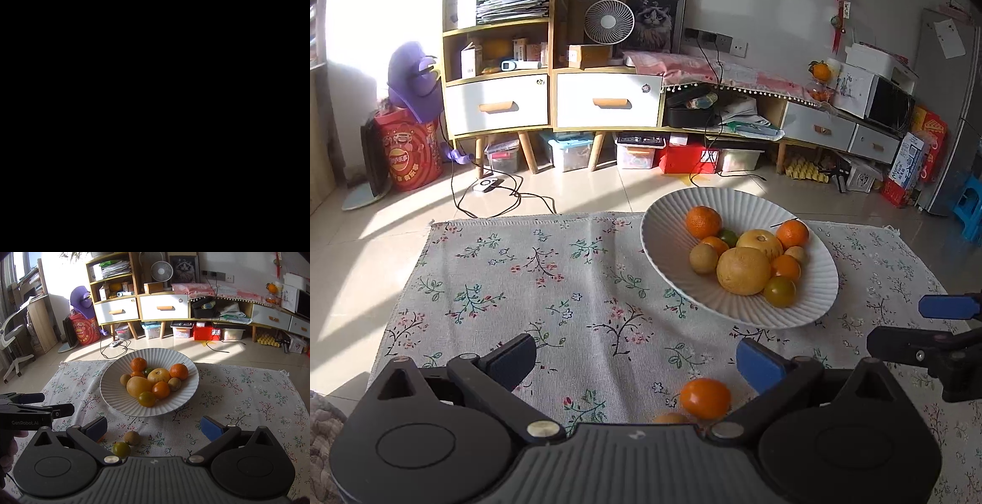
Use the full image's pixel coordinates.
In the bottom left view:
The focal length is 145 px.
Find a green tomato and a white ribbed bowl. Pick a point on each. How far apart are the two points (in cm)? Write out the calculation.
Green tomato: pixel (121, 449), depth: about 20.2 cm
White ribbed bowl: pixel (116, 395), depth: about 28.5 cm
Offset in the image plane: about 8.1 cm
Depth offset = 28.5 - 20.2 = 8.3 cm
Distance = sqrt(offset in the image plane^2 + depth offset^2) = sqrt(8.1^2 + 8.3^2) = 11.6 cm
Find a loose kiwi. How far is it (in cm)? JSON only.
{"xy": [132, 438], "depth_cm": 21.7}
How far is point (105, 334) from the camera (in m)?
1.16
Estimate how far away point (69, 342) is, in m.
1.23
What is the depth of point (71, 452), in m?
0.06
